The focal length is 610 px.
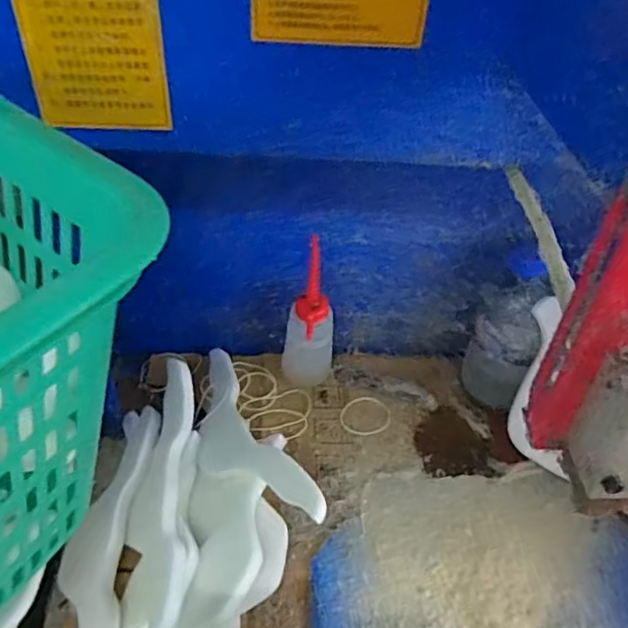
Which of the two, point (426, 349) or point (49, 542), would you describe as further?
point (426, 349)

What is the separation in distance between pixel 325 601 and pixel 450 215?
0.352 metres

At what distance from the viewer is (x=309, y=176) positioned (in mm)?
542

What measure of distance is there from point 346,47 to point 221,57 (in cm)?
7.5

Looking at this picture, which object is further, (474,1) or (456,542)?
(456,542)

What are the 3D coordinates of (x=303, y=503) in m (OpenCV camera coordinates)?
(-0.008, 0.147, 0.472)

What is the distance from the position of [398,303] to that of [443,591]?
279 mm

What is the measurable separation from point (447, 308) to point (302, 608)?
0.329m

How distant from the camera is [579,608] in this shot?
1.589 ft

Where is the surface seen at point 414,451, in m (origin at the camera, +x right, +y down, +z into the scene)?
(0.098, 0.135, 0.596)

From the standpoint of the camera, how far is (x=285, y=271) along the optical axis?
60.7 cm

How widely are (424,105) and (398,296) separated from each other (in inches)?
10.71

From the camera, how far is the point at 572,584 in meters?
0.499

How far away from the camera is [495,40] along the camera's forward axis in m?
0.360

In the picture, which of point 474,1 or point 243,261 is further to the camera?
point 243,261

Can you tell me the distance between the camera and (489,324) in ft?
1.942

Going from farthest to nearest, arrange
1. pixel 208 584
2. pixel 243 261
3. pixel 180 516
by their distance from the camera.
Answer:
pixel 243 261
pixel 180 516
pixel 208 584

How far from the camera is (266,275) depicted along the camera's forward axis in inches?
23.97

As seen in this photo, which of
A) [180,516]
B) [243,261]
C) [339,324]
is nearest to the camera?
[180,516]

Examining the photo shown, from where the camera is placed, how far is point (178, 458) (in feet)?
1.764

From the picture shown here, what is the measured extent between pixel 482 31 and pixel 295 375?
39.1 centimetres

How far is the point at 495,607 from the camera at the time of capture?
478mm

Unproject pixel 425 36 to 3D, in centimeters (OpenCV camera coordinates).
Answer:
(6.6, -16.4, 36.1)
